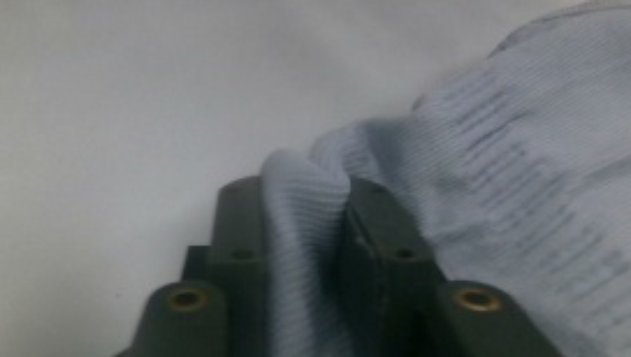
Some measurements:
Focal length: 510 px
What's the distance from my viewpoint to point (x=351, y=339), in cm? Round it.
9 cm

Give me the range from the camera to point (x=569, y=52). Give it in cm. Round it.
14 cm

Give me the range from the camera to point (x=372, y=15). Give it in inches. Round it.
6 in

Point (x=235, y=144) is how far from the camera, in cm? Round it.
13 cm

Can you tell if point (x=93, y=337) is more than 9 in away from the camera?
nope

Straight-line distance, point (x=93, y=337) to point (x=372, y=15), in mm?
124 mm

